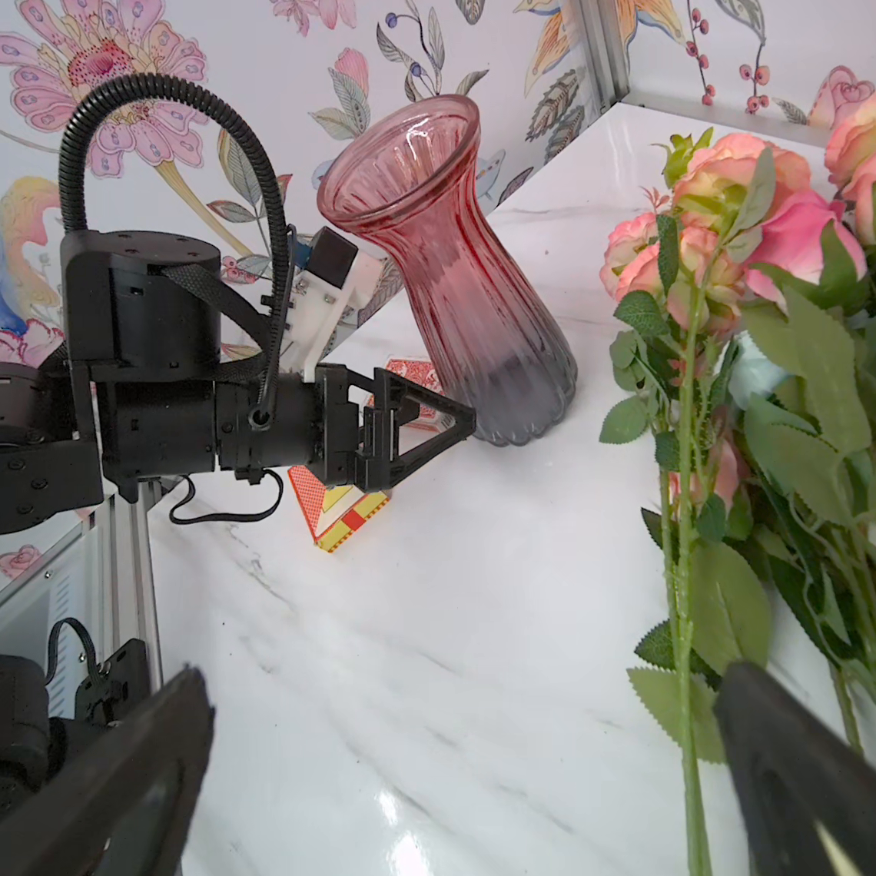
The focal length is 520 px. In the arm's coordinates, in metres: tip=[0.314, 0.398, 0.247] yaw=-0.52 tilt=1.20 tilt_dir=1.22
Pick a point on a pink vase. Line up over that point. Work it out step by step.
Pink vase: at (496, 330)
Where the gripper would land: (648, 818)
Gap right in the image ≈ -0.029 m
Gap up in the image ≈ 0.234 m
Image right, in the arm's axes = (cos(yaw), sin(yaw)) = (cos(-0.52), sin(-0.52)) = (0.868, -0.497)
Image up, in the arm's axes = (-sin(yaw), cos(yaw)) = (0.497, 0.868)
Move = gap right × image right + gap up × image up = -0.029 × (0.868, -0.497) + 0.234 × (0.497, 0.868) = (0.091, 0.218) m
Target = tip + move = (0.314, 0.398) + (0.091, 0.218) = (0.405, 0.616) m
Distance to move = √(0.091² + 0.218²) = 0.236 m
Lined up before the move (within 0.02 m)? 0.236 ≥ 0.02, so no
